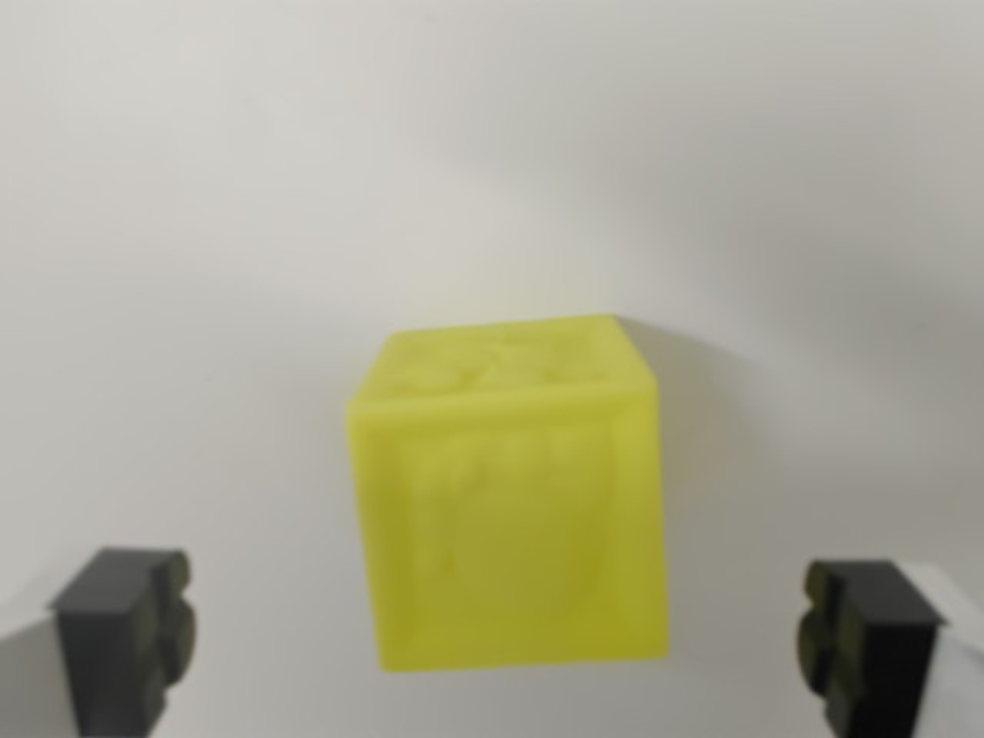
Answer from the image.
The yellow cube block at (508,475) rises 5 cm from the table.
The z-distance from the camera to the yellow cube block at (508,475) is 14 cm.
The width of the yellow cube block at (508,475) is 5 cm.
